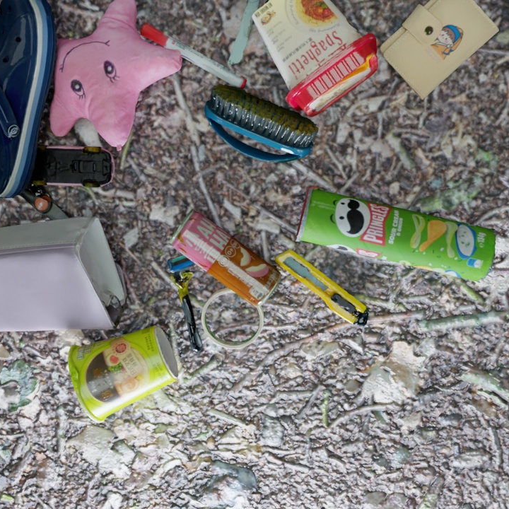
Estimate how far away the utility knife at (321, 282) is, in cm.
86.3
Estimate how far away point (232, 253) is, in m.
0.819
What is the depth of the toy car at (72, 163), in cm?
85.0
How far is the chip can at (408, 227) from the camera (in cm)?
80.7
